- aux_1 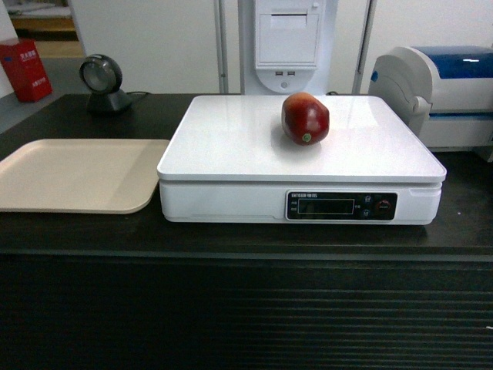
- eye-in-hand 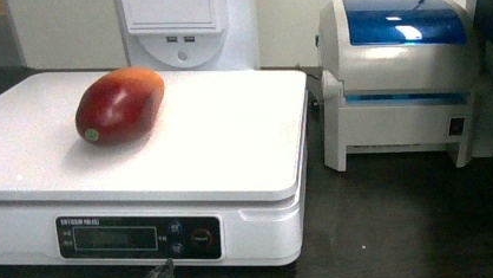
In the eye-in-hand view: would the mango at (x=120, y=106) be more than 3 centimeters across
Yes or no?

Yes.

